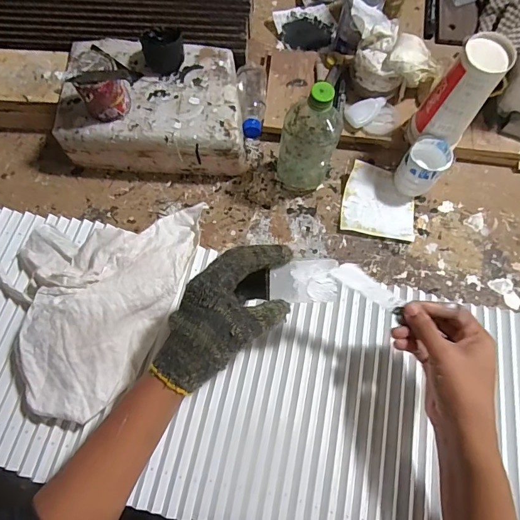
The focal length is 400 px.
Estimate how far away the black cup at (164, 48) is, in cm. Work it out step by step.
Opposite edges: (162, 27), (162, 76)
Physical size ≈ 7.3 cm
Size in the image = 76 - 27 = 49 px
Depth = focal length × physical size / size in the image = 400 × 7.3 / 49 = 59.6 cm
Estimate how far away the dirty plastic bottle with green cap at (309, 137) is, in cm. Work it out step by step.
Opposite edges: (326, 81), (292, 191)
Physical size ≈ 16.7 cm
Size in the image = √((326 - 292)² + (191 - 81)²) = 115 px
Depth = focal length × physical size / size in the image = 400 × 16.7 / 115 = 58.1 cm
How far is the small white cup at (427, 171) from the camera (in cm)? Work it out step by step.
Opposite edges: (444, 141), (398, 191)
Physical size ≈ 10.9 cm
Size in the image = √((444 - 398)² + (191 - 141)²) = 68 px
Depth = focal length × physical size / size in the image = 400 × 10.9 / 68 = 64.1 cm
